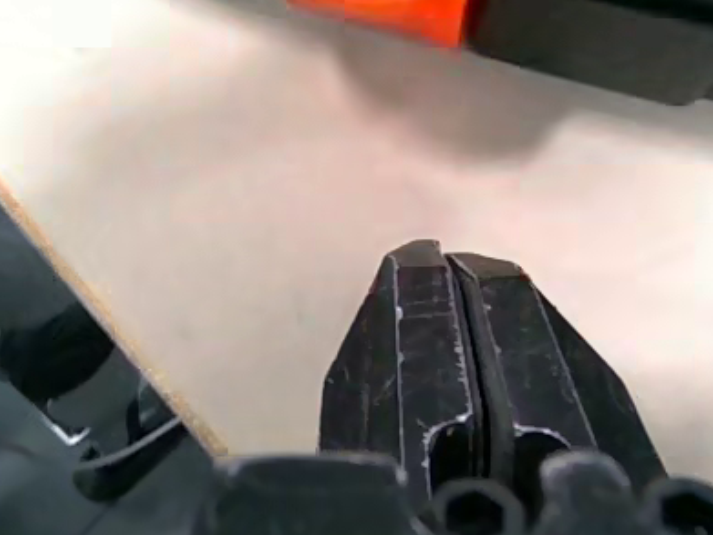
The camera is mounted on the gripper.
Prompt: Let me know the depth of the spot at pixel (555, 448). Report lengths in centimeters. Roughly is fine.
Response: 6

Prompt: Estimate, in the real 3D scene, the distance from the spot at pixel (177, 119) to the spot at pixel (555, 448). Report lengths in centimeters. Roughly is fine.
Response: 9

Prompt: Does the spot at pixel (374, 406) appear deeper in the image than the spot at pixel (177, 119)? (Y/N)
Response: N

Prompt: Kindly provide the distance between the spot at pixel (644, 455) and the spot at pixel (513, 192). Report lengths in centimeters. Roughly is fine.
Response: 6

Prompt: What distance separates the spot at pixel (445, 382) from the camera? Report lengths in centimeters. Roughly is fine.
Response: 7

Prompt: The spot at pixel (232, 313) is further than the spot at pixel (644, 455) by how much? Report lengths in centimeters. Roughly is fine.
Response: 6

